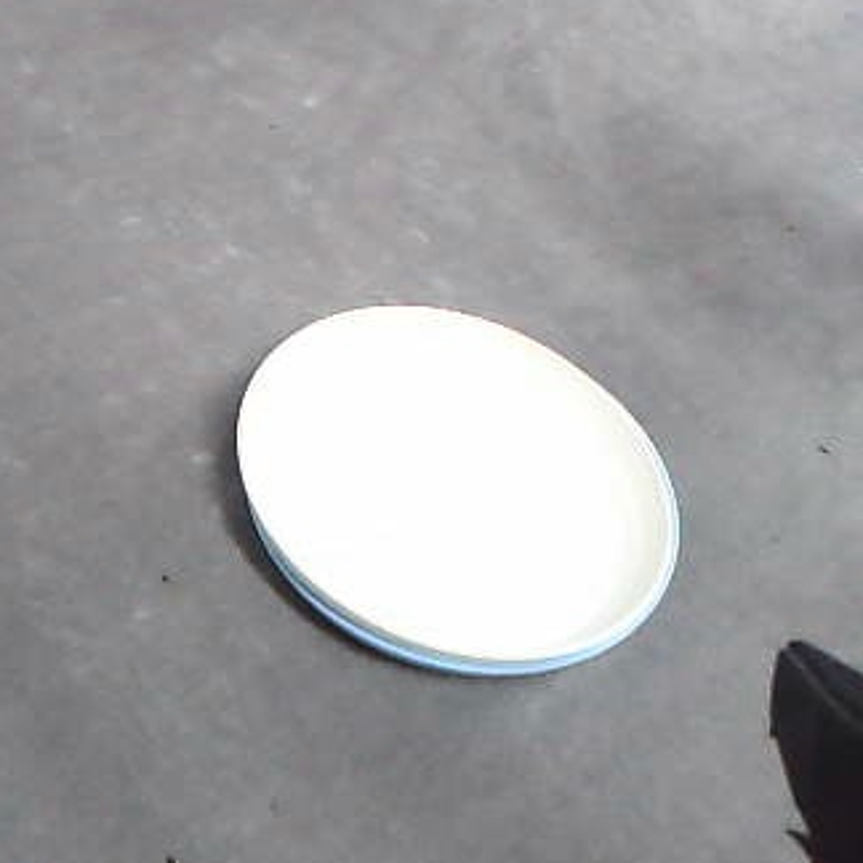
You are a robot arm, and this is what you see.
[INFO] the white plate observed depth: 22.1 inches
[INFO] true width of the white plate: 8.0 inches
